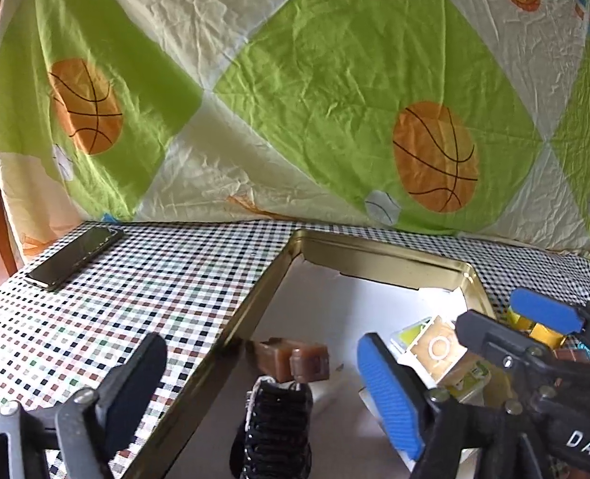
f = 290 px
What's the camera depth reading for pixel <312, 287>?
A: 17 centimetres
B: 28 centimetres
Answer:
B
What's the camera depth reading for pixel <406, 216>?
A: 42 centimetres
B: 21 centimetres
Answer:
A
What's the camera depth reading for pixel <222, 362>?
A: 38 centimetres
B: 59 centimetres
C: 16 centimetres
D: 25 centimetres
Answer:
C
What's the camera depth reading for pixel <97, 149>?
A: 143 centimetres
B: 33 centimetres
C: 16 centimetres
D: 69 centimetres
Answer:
B
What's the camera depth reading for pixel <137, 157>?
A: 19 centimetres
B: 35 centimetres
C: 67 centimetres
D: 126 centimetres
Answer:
B
